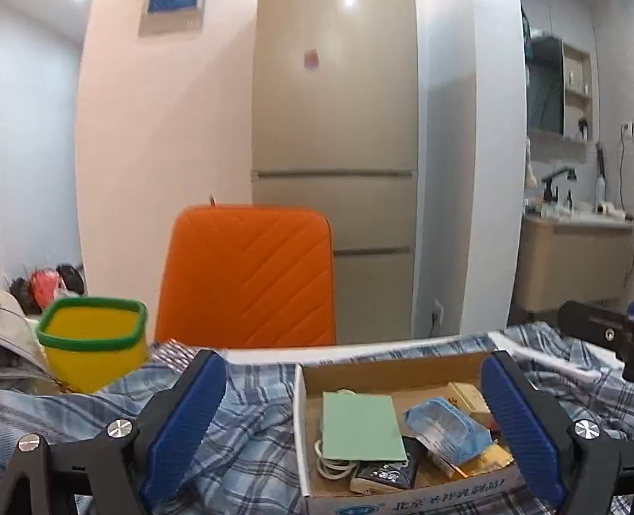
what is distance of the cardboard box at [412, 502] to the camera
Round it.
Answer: 9 inches
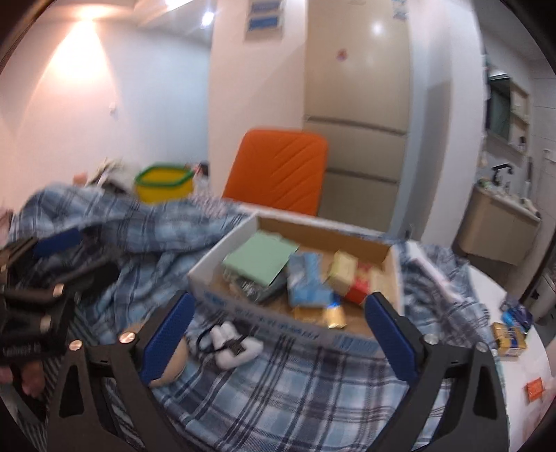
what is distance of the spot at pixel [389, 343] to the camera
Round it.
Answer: 3 inches
